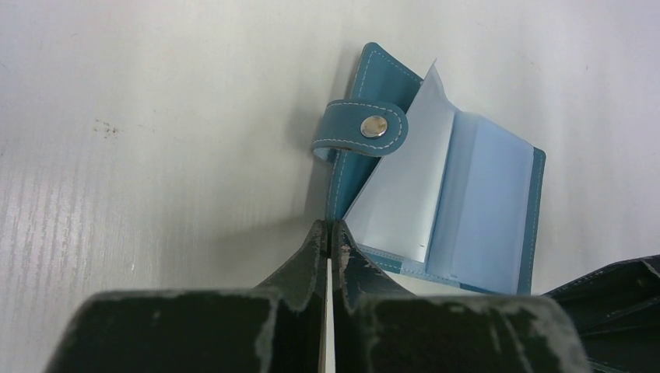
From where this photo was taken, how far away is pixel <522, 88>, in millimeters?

About 242 mm from the camera.

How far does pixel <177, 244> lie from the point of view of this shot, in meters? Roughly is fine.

Around 0.13 m.

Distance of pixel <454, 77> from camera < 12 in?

yes

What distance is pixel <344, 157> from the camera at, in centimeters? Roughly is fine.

Close to 15 cm.

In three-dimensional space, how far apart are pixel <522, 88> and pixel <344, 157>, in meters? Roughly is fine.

Straight line: 0.17 m.

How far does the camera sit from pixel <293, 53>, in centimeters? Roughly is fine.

Roughly 16 cm.

